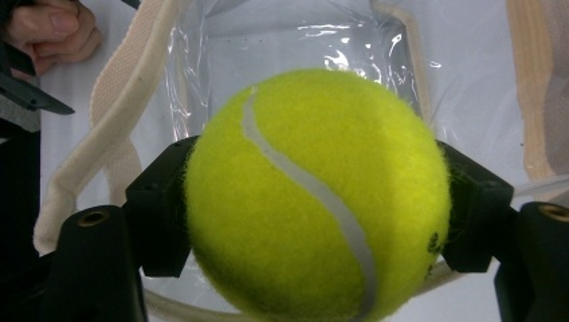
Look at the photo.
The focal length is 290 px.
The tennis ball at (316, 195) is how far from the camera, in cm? 6.1 centimetres
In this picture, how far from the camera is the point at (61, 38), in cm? 24.7 centimetres
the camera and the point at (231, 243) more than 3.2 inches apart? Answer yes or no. No
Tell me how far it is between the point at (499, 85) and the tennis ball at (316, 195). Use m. 0.331 metres
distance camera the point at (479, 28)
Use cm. 30.3 centimetres
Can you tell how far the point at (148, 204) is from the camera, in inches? 2.8 inches
